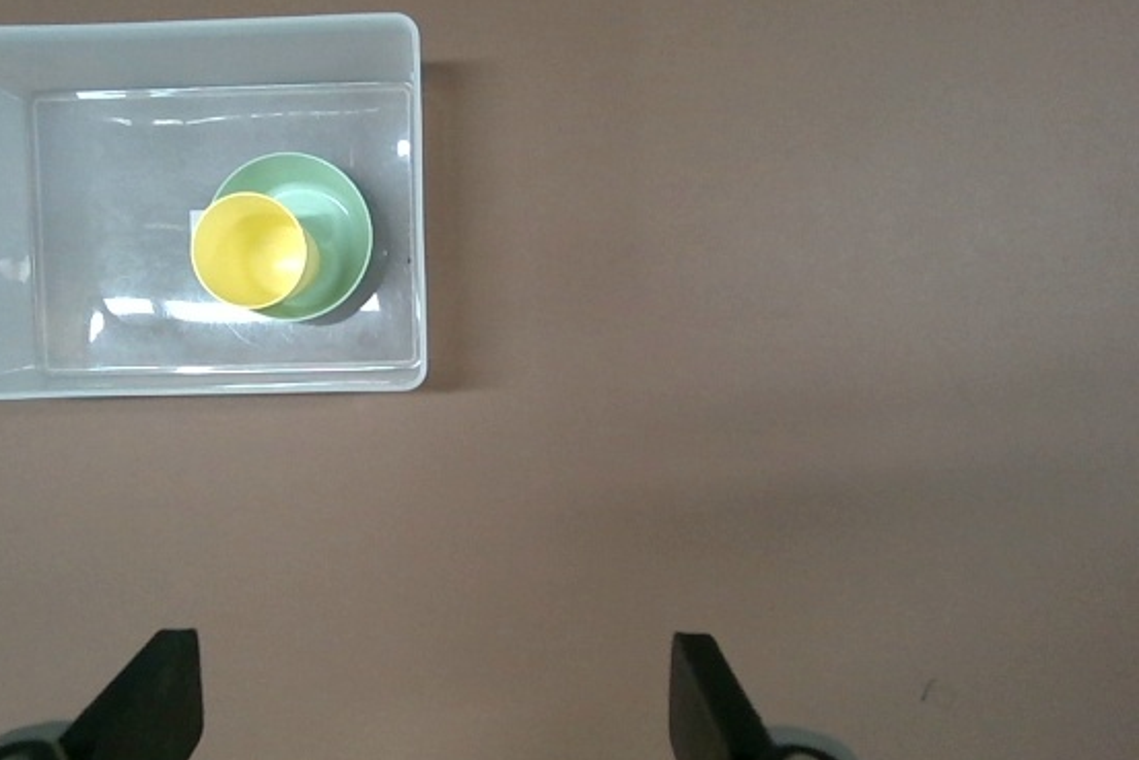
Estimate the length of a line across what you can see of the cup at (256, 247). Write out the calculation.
Real span ≈ 7.4 cm
Endpoints: (211, 293), (291, 213)
Span in the image = sqrt((291 - 211)^2 + (293 - 213)^2) = 113 px
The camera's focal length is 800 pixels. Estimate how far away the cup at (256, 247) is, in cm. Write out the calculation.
Distance from the camera = focal length * real span / span in the image = 800 * 7.4 / 113 = 52.4 cm
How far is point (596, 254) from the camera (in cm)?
60.8
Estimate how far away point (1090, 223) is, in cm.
60.6
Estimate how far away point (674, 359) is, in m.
0.611
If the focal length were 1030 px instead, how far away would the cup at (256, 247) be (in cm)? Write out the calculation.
Distance from the camera = focal length * real span / span in the image = 1030 * 7.4 / 113 = 67.5 cm
